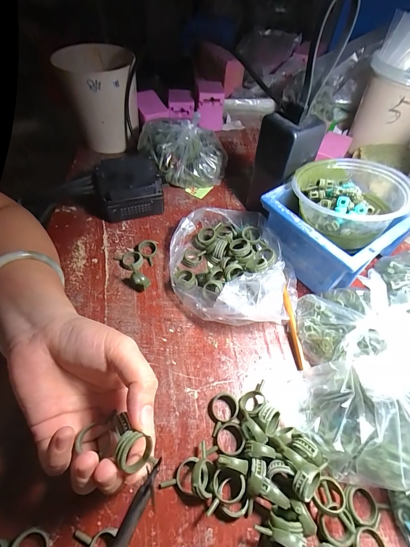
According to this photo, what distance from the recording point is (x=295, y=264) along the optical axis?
0.318 metres

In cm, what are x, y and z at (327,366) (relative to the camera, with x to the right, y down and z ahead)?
(10.6, 8.0, 23.6)

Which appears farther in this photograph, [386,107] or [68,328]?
[386,107]

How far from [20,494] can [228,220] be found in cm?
32.1

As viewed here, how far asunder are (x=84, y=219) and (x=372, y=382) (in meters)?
0.369

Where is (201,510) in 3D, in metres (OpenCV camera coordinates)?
(-0.003, 0.175, 0.202)

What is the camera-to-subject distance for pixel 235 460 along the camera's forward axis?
204 millimetres

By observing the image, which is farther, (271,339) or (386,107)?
(386,107)

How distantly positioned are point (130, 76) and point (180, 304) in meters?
0.341

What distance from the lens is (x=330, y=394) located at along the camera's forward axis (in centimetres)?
21.6

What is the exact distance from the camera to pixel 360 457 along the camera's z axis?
0.689 ft

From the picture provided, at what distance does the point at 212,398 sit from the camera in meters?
0.248

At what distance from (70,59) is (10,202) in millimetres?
210

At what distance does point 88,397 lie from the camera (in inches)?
8.34

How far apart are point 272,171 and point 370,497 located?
0.317 metres

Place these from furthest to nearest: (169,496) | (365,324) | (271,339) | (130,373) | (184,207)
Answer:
(184,207) > (271,339) > (365,324) > (169,496) > (130,373)

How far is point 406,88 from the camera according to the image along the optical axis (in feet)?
1.270

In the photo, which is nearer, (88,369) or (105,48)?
(88,369)

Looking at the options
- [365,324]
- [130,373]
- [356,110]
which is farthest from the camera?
[356,110]

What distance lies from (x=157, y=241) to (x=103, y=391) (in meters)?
0.196

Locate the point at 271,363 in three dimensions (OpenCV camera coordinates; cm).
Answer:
(6.5, 8.8, 26.9)

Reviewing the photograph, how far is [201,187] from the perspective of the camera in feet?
1.371

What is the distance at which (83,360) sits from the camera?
0.191 m
